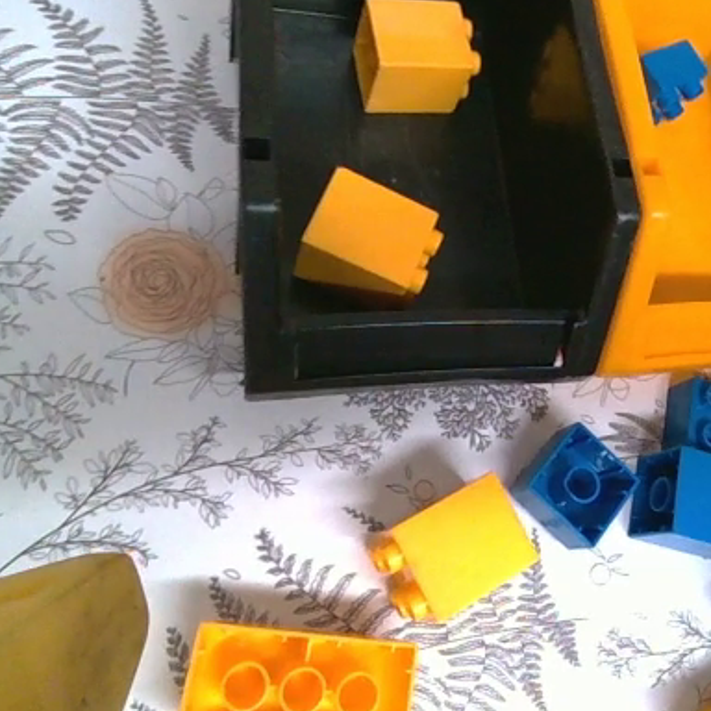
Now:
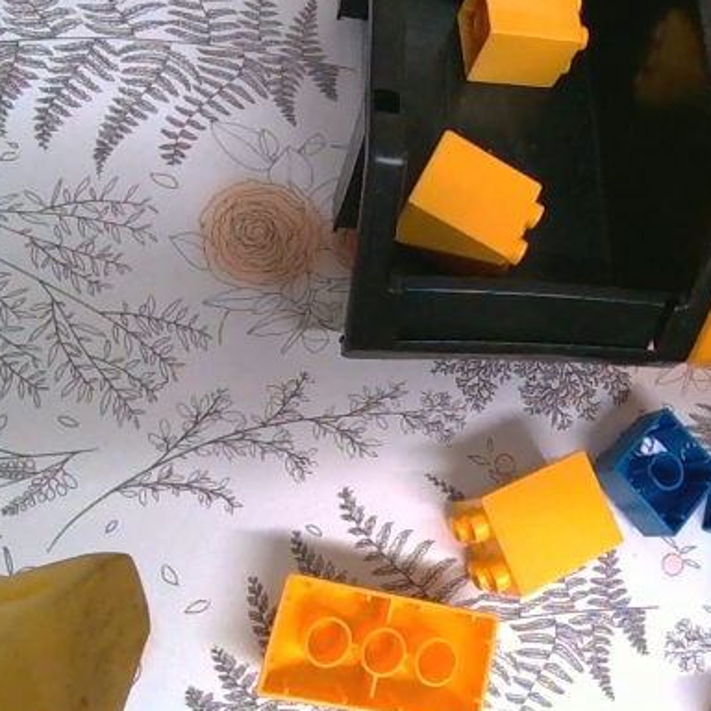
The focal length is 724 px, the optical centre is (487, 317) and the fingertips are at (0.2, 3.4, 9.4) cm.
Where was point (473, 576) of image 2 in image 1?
[395, 606]
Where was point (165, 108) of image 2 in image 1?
[57, 164]
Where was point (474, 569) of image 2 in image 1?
[396, 598]
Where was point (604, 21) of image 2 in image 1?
[499, 44]
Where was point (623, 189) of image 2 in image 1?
[526, 208]
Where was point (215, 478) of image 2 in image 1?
[128, 532]
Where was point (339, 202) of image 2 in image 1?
[235, 246]
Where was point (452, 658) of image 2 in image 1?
[374, 690]
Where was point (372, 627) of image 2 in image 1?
[290, 667]
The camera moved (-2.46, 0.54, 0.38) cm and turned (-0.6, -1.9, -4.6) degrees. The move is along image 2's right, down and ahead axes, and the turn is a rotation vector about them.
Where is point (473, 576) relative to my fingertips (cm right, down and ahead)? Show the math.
Same point in image 1: (395, 606)
Lens distortion: small
With the camera's turn undone = (395, 606) rotated by (0.6, 1.9, 4.6) degrees = (397, 589)
Shift in x = 397 − 473 = -76 px
Pixels from centre = 397 − 487 = -90 px
Depth = (focal length × move right − pixels from centre × move ahead) / shift = (724 × (-2.46) − (-90) × 0.38) / (-76) = (-1781.04 − (-34.2)) / (-76) = -1746.84 / (-76) = 23.0 cm
Right of the camera = (x − centre x) × depth / focal length = (473 − 487) × 23.0 / 724 = -0.4 cm
Down from the camera = (y − centre y) × depth / focal length = (576 − 317) × 23.0 / 724 = 8.2 cm
From the fingertips = (right, down, depth) − fingertips = (-0.4, 8.2, 23.0) − (0.2, 3.4, 9.4) = (-0.6, 4.8, 13.6) cm
If I closed now, would that point be between the fingertips? no
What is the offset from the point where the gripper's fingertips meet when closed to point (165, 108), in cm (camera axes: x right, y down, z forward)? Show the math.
Same point in image 1: (57, 164)
Lens distortion: small
With the camera's turn undone = (57, 164) rotated by (0.6, 1.9, 4.6) degrees = (101, 126)
Shift in x = 101 − 165 = -64 px
Pixels from centre = 101 − 487 = -386 px
Depth = (focal length × move right − pixels from centre × move ahead) / shift = (724 × (-2.46) − (-386) × 0.38) / (-64) = (-1781.04 − (-146.68)) / (-64) = -1634.36 / (-64) = 25.5 cm
Right of the camera ≈ -11.5 cm
Down from the camera ≈ -7.5 cm
From the fingertips = (right, down, depth) − fingertips = (-11.5, -7.5, 25.5) − (0.2, 3.4, 9.4) = (-11.7, -10.9, 16.1) cm
If I closed now, would that point be between the fingertips? no
